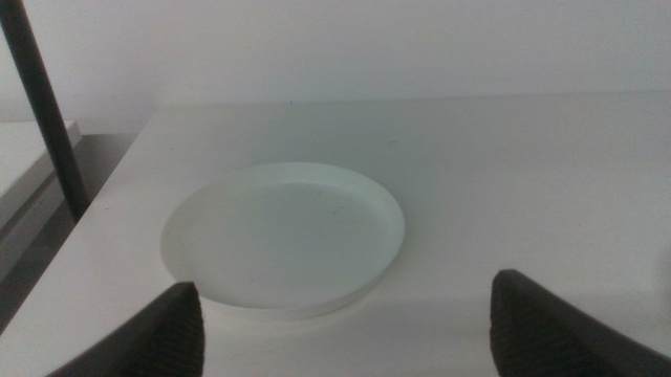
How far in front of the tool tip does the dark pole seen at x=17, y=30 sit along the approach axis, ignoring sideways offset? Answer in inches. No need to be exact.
Approx. 12 in.
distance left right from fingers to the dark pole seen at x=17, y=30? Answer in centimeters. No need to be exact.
26 cm left.
